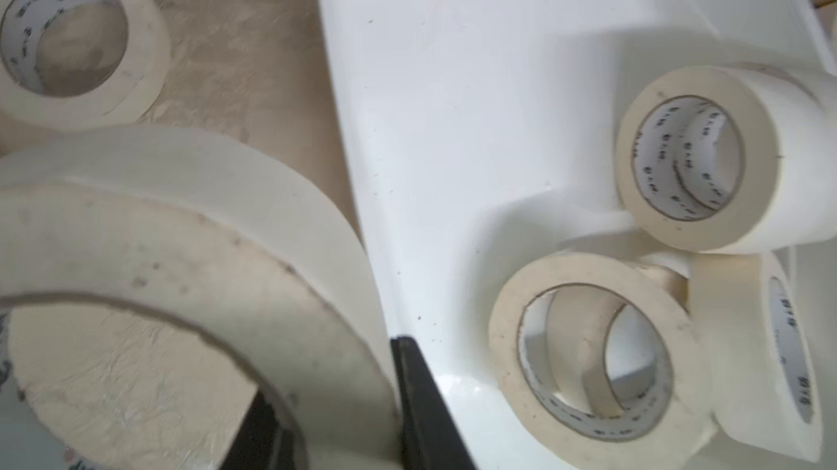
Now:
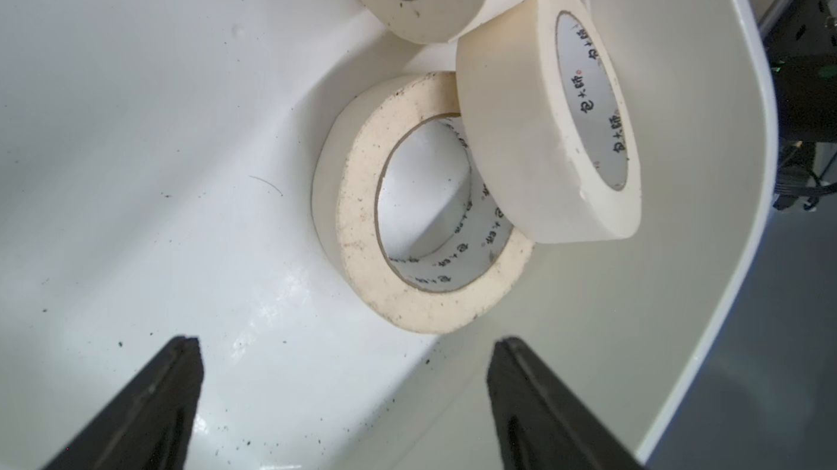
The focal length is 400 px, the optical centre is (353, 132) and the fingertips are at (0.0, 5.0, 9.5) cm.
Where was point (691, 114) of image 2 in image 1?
out of view
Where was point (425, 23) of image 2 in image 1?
[682, 236]
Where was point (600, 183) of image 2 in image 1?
[797, 415]
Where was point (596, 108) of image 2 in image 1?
[788, 363]
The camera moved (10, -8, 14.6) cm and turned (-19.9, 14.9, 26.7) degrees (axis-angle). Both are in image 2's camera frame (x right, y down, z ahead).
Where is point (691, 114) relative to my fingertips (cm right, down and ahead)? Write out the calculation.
Match in image 1: out of view, so can't triangulate
Depth: about 20.3 cm
Right of the camera = (x - centre x) * depth / focal length = (691 - 353) * 20.3 / 400 = 17.2 cm
Down from the camera = (y - centre y) * depth / focal length = (114 - 132) * 20.3 / 400 = -0.9 cm
From the fingertips = (right, down, depth) - fingertips = (17.2, -0.9, 20.3) - (0.0, 5.0, 9.5) = (17.2, -5.9, 10.8) cm
Between the fingers? no
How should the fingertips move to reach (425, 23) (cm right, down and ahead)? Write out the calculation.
Match in image 1: (682, 236)
Lens distortion: small
Corrected for the turn = (682, 236) rotated by (19.9, -14.9, -26.7) degrees = (524, -23)
Shift in x = 524 - 425 = 99 px
Pixels from centre = 524 - 353 = 171 px
Depth = (focal length * move right - pixels from centre * move ahead) / shift = (400 * 10 - 171 * 14.6) / 99 = (4000 - 2496.6) / 99 = 1503.4 / 99 = 15.2 cm
Right of the camera: about 2.7 cm
Down from the camera: about -3.9 cm
From the fingertips = (right, down, depth) - fingertips = (2.7, -3.9, 15.2) - (0.0, 5.0, 9.5) = (2.7, -8.9, 5.7) cm
Between the fingers? no
